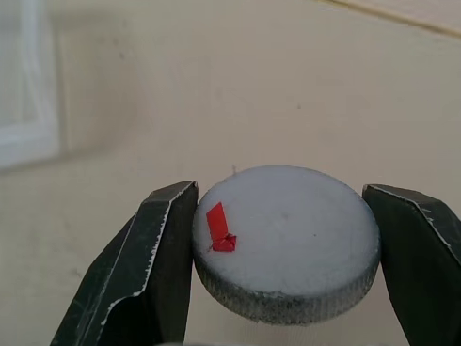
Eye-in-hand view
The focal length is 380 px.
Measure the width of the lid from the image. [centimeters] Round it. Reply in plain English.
Close to 4 cm.

